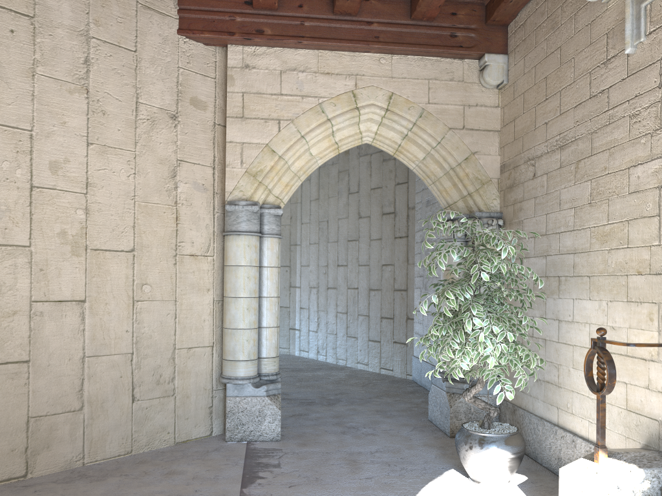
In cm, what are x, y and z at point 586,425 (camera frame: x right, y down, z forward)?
(145, 86, 325)

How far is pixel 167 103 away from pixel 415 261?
380cm

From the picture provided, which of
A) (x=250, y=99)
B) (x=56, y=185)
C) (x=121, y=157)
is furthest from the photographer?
(x=250, y=99)

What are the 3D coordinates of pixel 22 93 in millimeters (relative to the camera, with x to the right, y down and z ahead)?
(-1787, -1049, 3323)

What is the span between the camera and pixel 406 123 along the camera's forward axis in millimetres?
4413

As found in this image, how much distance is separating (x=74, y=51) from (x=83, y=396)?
2152mm

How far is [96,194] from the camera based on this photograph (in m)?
3.65

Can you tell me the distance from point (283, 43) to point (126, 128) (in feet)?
4.33

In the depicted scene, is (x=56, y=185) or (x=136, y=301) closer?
(x=56, y=185)

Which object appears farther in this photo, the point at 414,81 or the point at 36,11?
the point at 414,81

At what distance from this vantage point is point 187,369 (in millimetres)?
4161

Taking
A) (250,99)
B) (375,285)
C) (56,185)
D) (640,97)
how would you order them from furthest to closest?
(375,285)
(250,99)
(56,185)
(640,97)

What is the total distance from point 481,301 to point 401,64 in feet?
7.28

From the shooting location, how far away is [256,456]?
3839 millimetres

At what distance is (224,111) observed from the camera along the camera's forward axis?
441cm

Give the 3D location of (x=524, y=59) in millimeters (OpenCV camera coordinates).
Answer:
(1386, -1544, 4099)

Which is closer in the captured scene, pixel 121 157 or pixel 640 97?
pixel 640 97

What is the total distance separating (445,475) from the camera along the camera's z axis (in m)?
3.50

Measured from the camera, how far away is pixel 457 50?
4.34 metres

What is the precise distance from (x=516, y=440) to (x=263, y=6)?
3.38 meters

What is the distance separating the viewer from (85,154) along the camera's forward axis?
3.60 metres

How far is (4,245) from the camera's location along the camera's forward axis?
10.7ft

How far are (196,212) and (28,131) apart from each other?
1.23m
